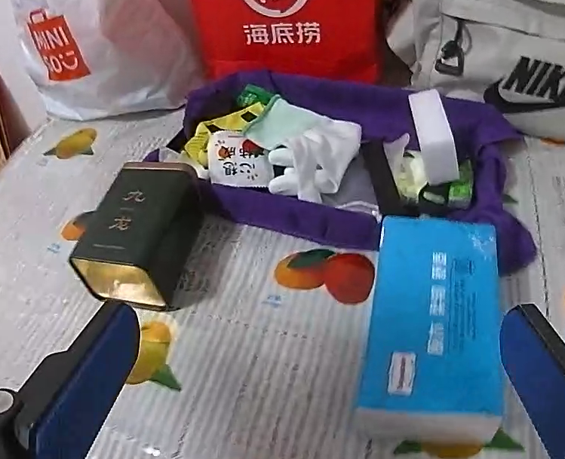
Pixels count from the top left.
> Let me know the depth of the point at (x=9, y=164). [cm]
56.7 cm
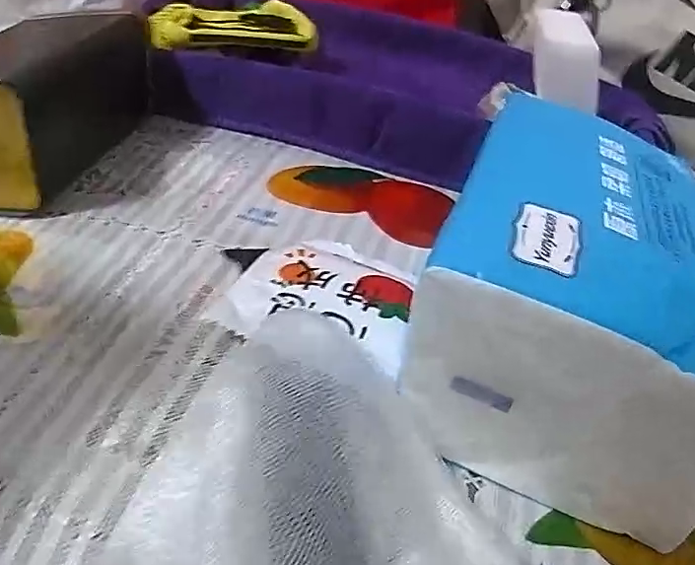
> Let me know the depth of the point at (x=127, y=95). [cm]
28.0 cm
